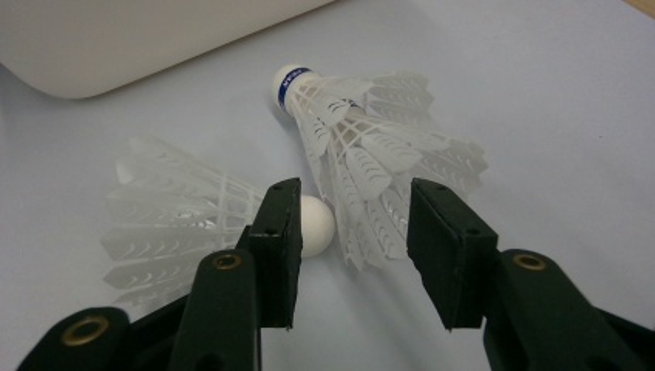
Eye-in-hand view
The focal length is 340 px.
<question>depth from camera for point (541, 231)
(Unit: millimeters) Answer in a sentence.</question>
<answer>Measured from the camera, point (541, 231) is 153 mm away.</answer>
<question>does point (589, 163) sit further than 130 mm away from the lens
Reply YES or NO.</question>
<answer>YES</answer>
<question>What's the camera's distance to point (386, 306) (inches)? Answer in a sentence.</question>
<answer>From the lens, point (386, 306) is about 5.5 in away.</answer>
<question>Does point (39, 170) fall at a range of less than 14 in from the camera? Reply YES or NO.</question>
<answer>YES</answer>
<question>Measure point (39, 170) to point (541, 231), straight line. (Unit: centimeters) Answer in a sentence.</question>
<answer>Taking depth into account, point (39, 170) and point (541, 231) are 25.1 cm apart.</answer>
